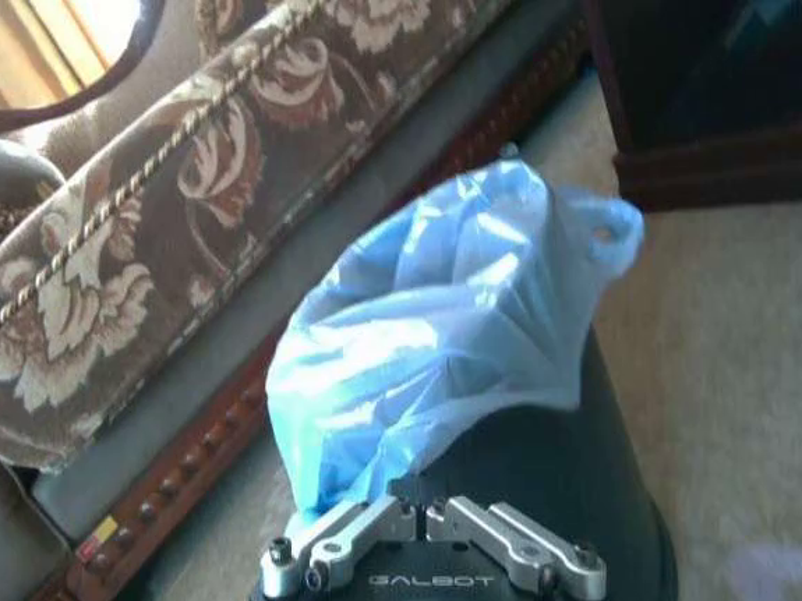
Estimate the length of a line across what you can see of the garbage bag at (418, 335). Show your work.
Physical span ≈ 25.9 cm
Opposite edges: (268, 404), (641, 235)
Apparent span = sqrt((641 - 268)^2 + (404 - 235)^2) = 409 px
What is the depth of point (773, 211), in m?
0.548
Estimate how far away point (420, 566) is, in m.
0.140
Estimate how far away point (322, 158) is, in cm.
71.6
